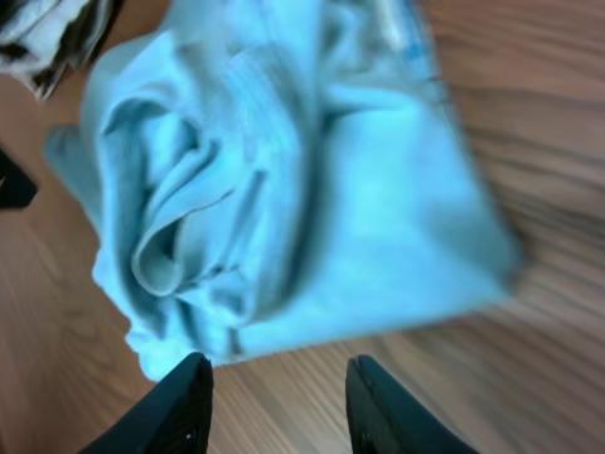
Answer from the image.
What's the camera's distance to point (53, 382), in centimeters? Roughly is fine.
33

What's the camera's distance to point (502, 153), in centimeters? Roughly is fine.
17

What's the camera's distance to point (518, 201), in centimeters? Roughly is fine.
16

What's the camera's distance to point (368, 136), in centimeters? Roughly is fine.
18

What's the camera's distance to point (23, 25), in centimeters? Roughly is fine.
33

What's the camera's distance to point (579, 356), in centimeters? Roughly is fine.
15

Camera distance of point (508, 368), in centimeters? Roughly is fine.
16

